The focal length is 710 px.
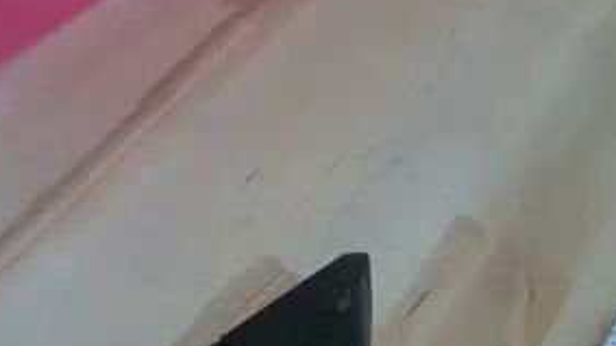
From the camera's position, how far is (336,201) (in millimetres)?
223

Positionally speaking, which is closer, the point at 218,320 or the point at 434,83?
the point at 218,320

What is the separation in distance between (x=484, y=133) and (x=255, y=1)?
93mm

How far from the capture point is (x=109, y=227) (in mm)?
215

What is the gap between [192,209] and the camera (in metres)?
0.219

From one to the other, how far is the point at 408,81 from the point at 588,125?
6.8 centimetres

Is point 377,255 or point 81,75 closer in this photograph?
point 377,255

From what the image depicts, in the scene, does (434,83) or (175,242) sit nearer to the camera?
(175,242)

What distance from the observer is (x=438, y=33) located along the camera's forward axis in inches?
10.08

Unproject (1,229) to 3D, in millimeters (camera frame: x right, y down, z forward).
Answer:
(-81, 15, 213)

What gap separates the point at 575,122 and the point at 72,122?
6.50 inches

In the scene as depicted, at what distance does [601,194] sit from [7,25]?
0.629ft

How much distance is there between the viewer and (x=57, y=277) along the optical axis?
0.208m

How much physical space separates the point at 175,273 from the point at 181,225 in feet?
0.048

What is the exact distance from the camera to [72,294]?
0.675 feet

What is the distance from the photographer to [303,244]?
216 millimetres

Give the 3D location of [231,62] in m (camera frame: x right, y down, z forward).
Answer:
(-0.024, -0.037, 0.244)

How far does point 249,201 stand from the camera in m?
0.221

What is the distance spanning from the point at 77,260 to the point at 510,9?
0.567 ft

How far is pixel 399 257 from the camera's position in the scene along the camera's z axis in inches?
8.47

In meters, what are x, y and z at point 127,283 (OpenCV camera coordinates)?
(-0.048, 0.030, 0.208)
